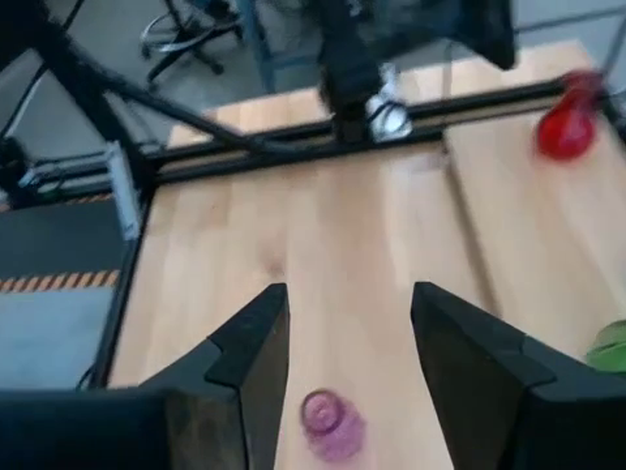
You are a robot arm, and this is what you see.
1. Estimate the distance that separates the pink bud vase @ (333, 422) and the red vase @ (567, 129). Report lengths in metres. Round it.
Just about 0.44 m.
